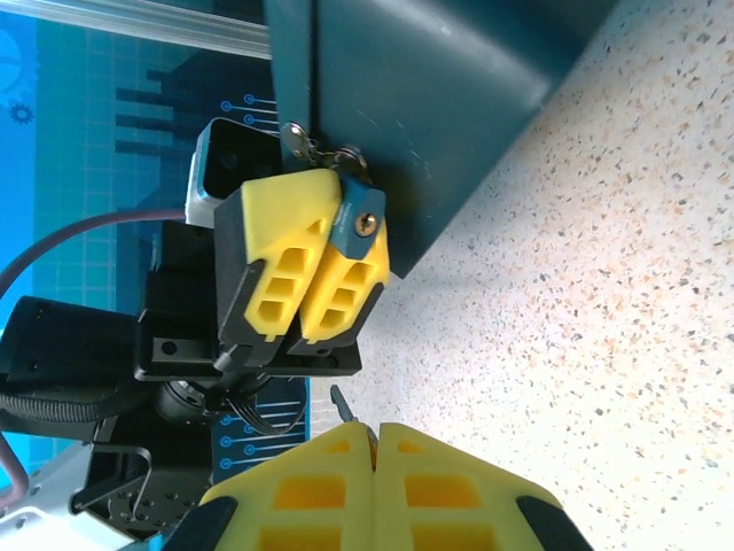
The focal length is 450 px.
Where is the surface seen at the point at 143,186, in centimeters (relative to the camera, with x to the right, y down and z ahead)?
(-36.5, -15.2, 72.4)

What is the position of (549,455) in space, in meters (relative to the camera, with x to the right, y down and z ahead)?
(0.098, 0.094, 0.240)

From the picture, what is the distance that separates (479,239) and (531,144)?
0.233 ft

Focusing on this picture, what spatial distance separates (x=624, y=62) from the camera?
20.1cm

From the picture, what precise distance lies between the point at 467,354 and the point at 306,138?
0.206 m

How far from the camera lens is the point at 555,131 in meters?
0.240

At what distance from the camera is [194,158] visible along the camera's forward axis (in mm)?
228

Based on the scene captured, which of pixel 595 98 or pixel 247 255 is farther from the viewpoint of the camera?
pixel 595 98

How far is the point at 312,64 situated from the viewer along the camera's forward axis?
130 mm

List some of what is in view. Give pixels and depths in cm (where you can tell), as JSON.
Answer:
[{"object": "key", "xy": [342, 404]}, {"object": "small blue padlock", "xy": [361, 218], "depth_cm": 15.1}]

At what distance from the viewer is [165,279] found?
188mm

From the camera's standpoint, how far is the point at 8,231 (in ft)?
2.144

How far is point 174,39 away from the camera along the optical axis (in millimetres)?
738

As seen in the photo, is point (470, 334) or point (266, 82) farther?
point (266, 82)

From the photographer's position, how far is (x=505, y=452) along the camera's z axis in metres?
0.275

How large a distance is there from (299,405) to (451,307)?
0.528m

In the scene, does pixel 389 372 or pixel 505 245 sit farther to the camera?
pixel 389 372

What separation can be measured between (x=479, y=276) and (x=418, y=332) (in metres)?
0.099
